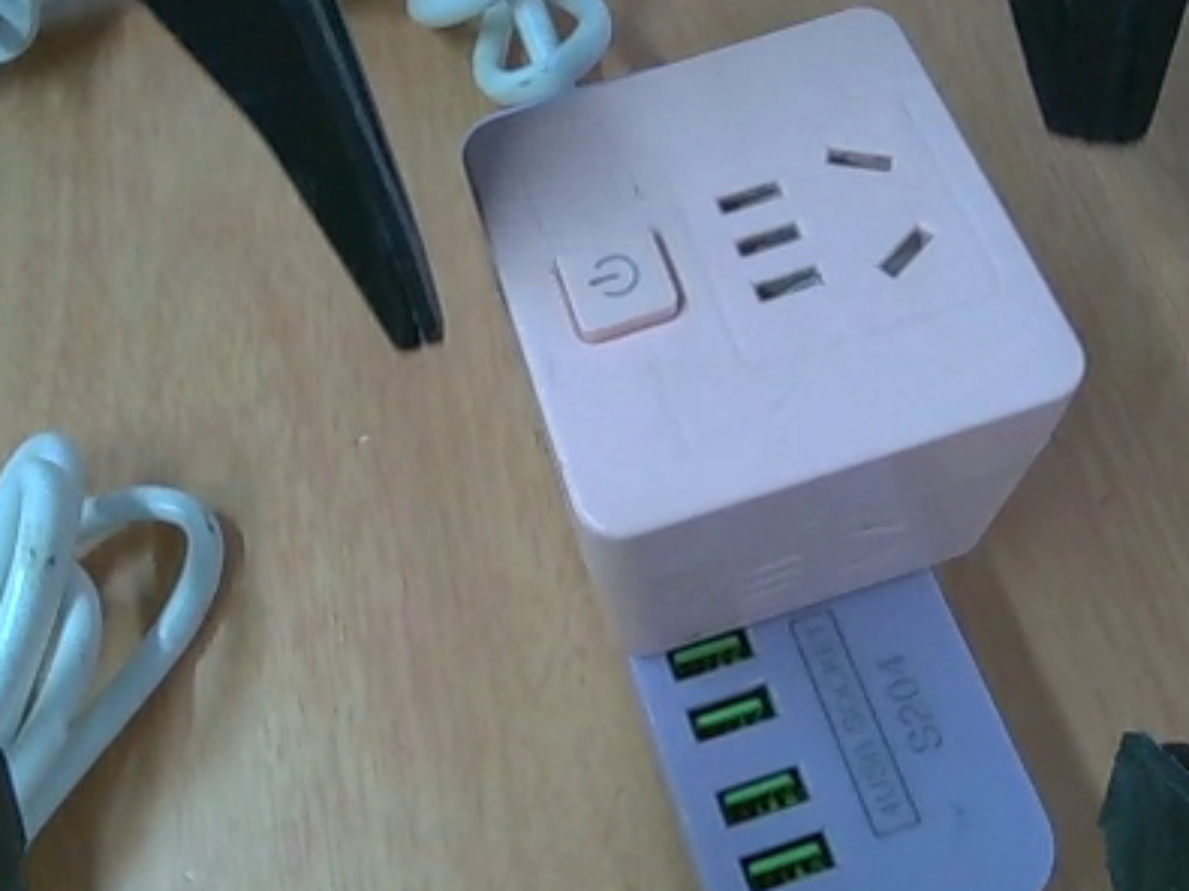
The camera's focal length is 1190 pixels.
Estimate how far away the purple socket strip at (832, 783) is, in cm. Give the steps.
True span: about 4.8 cm
Opposite edges: (686, 833), (1003, 727)
Apparent span = sqrt((1003 - 686)^2 + (833 - 727)^2) = 334 px
Depth = focal length * true span / apparent span = 1190 * 4.8 / 334 = 17.1 cm
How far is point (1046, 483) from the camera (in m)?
0.22
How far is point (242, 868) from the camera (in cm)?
19.9
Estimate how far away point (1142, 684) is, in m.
0.20
